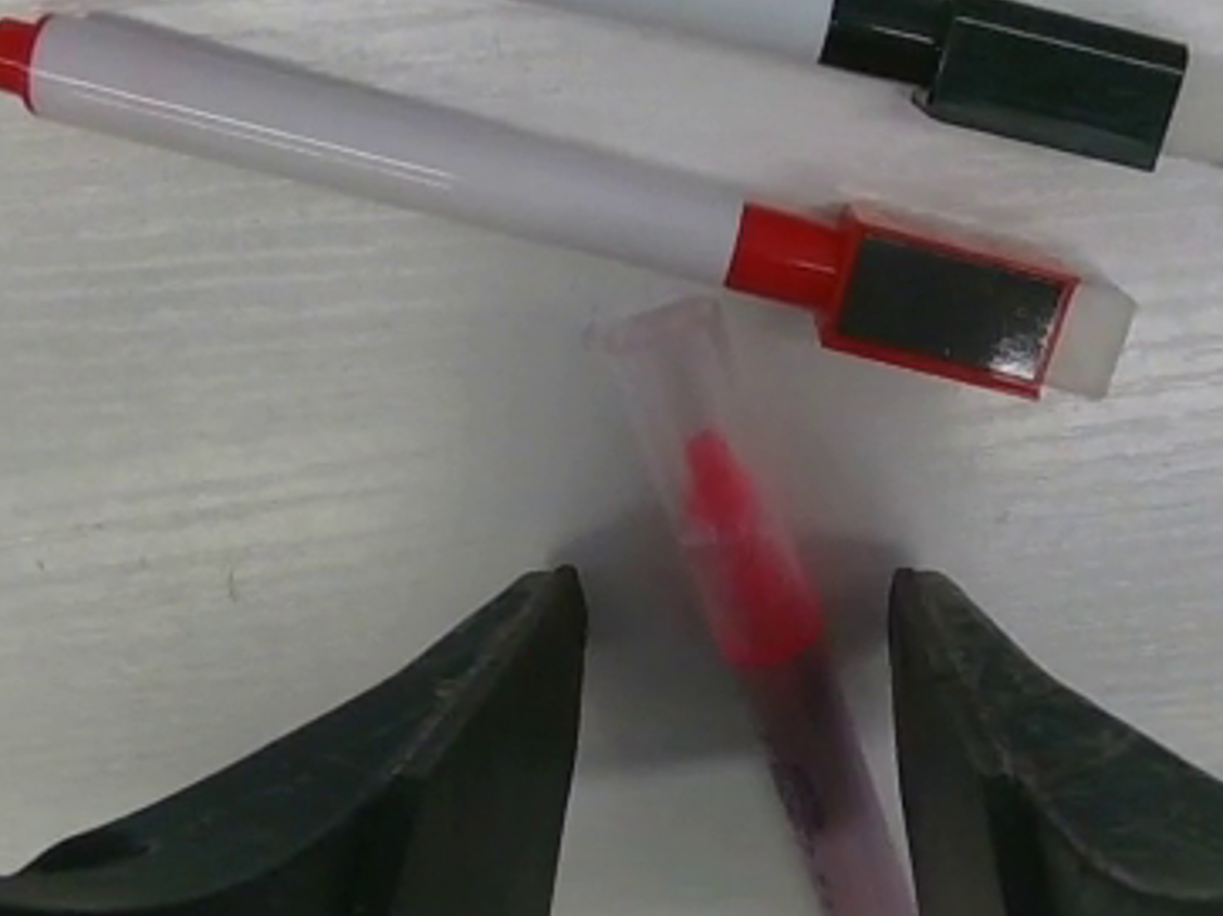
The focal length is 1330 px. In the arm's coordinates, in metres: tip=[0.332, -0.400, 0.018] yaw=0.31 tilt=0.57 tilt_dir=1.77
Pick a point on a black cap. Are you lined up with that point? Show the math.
Black cap: pixel (998, 65)
Going straight down, the gripper lands at: (734, 592)
Gap right in the picture ~ 0.025 m
Gap up in the picture ~ 0.058 m
Picture right, in the arm's axes = (cos(yaw), sin(yaw)) = (cos(0.31), sin(0.31)) = (0.952, 0.305)
Picture up, in the arm's axes = (-sin(yaw), cos(yaw)) = (-0.305, 0.952)
Move = gap right * picture right + gap up * picture up = 0.025 * (0.952, 0.305) + 0.058 * (-0.305, 0.952) = (0.006, 0.063) m
Target = tip + move = (0.332, -0.400) + (0.006, 0.063) = (0.338, -0.337) m
Distance to move = sqrt(0.006**2 + 0.063**2) = 0.063 m
Lined up (within 0.02 m)? 0.063 >= 0.02, so no
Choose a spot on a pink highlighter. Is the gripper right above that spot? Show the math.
Pink highlighter: pixel (667, 353)
Going straight down, the gripper lands at: (734, 592)
Gap right in the picture ~ -0.007 m
Gap up in the picture ~ 0.028 m
Picture right, in the arm's axes = (cos(yaw), sin(yaw)) = (cos(0.31), sin(0.31)) = (0.952, 0.305)
Picture up, in the arm's axes = (-sin(yaw), cos(yaw)) = (-0.305, 0.952)
Move = gap right * picture right + gap up * picture up = -0.007 * (0.952, 0.305) + 0.028 * (-0.305, 0.952) = (-0.015, 0.025) m
Target = tip + move = (0.332, -0.400) + (-0.015, 0.025) = (0.317, -0.375) m
Distance to move = sqrt((-0.015)**2 + 0.025**2) = 0.029 m
Lined up (within 0.02 m)? 0.029 >= 0.02, so no
